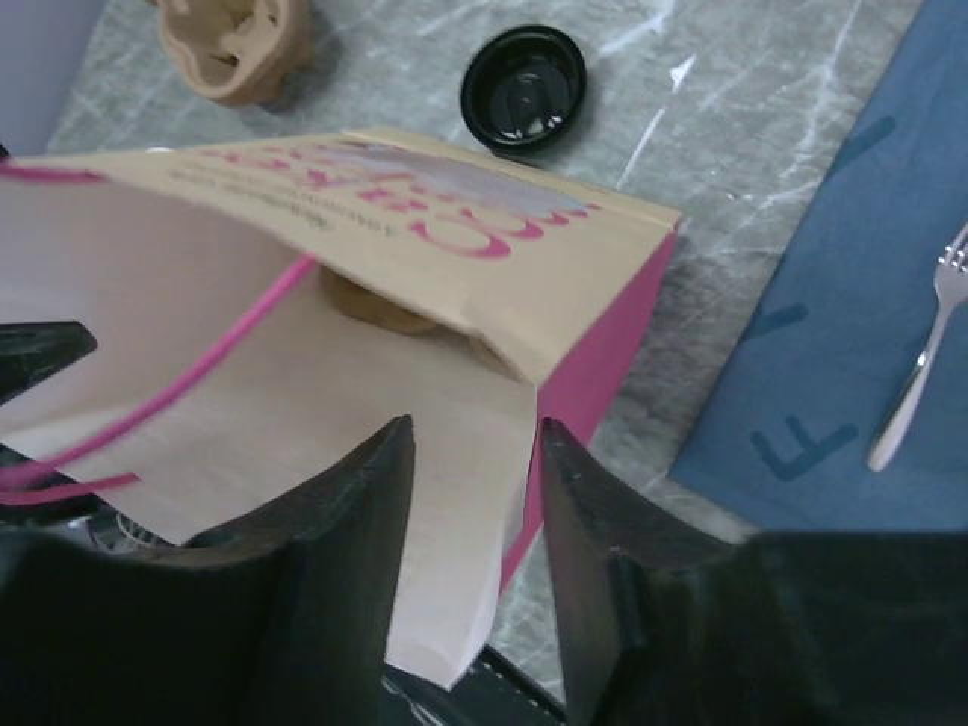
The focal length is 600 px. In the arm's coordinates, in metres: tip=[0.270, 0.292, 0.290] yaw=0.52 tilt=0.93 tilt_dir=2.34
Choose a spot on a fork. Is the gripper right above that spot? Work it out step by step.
Fork: at (946, 279)
Spot straight below the gripper: (617, 392)
Gap right in the picture ≈ 0.193 m
Gap up in the picture ≈ 0.069 m
Picture right, in the arm's axes = (cos(yaw), sin(yaw)) = (cos(0.52), sin(0.52)) = (0.868, 0.497)
Picture up, in the arm's axes = (-sin(yaw), cos(yaw)) = (-0.497, 0.868)
Move = gap right * picture right + gap up * picture up = 0.193 * (0.868, 0.497) + 0.069 * (-0.497, 0.868) = (0.133, 0.156) m
New position = tip + move = (0.270, 0.292) + (0.133, 0.156) = (0.403, 0.448) m
Distance to move = sqrt(0.133^2 + 0.156^2) = 0.205 m
Lined up (within 0.02 m)? 0.205 >= 0.02, so no
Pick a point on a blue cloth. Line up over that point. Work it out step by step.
Blue cloth: at (822, 362)
Spot straight below the gripper: (617, 392)
Gap right in the picture ≈ 0.126 m
Gap up in the picture ≈ 0.021 m
Picture right, in the arm's axes = (cos(yaw), sin(yaw)) = (cos(0.52), sin(0.52)) = (0.868, 0.497)
Picture up, in the arm's axes = (-sin(yaw), cos(yaw)) = (-0.497, 0.868)
Move = gap right * picture right + gap up * picture up = 0.126 * (0.868, 0.497) + 0.021 * (-0.497, 0.868) = (0.099, 0.081) m
New position = tip + move = (0.270, 0.292) + (0.099, 0.081) = (0.369, 0.373) m
Distance to move = sqrt(0.099^2 + 0.081^2) = 0.128 m
Lined up already (within 0.02 m)? 0.128 >= 0.02, so no
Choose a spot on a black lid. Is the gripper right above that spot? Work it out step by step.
Black lid: at (522, 91)
Spot straight below the gripper: (617, 392)
Gap right in the picture ≈ -0.063 m
Gap up in the picture ≈ 0.214 m
Picture right, in the arm's axes = (cos(yaw), sin(yaw)) = (cos(0.52), sin(0.52)) = (0.868, 0.497)
Picture up, in the arm's axes = (-sin(yaw), cos(yaw)) = (-0.497, 0.868)
Move = gap right * picture right + gap up * picture up = -0.063 * (0.868, 0.497) + 0.214 * (-0.497, 0.868) = (-0.161, 0.154) m
New position = tip + move = (0.270, 0.292) + (-0.161, 0.154) = (0.109, 0.446) m
Distance to move = sqrt((-0.161)^2 + 0.154^2) = 0.223 m
Lined up (within 0.02 m)? 0.223 >= 0.02, so no
